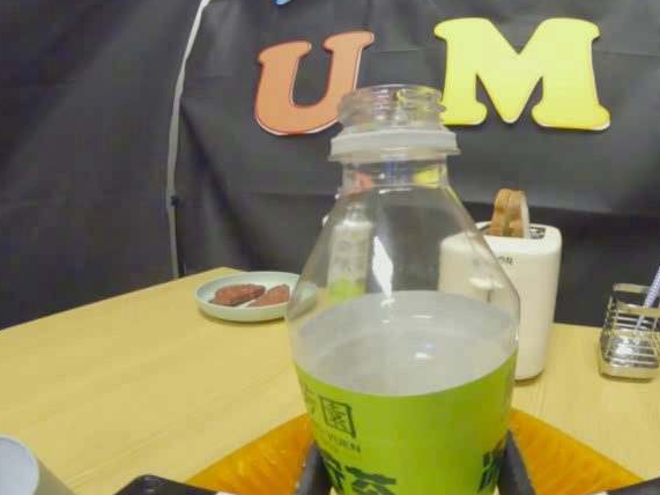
Next, the distance between the spot at [170, 326] and the orange coaster near [583, 468]. Report lengths in millimetres.

Approx. 593 mm.

Estimate the distance that separates the table near [131, 381] and the spot at [217, 339]. Report lengths in millimetres.

Approx. 159 mm.

How far are the spot at [222, 316] and the spot at [303, 113] from each other (millimetres)?

Approx. 515 mm.

Depth of the table near [131, 381] from the viewer (millimetres)?

Approx. 376 mm.

Is it the case that the spot at [170, 326] is closer to the camera than the orange coaster near [583, 468]?

No.

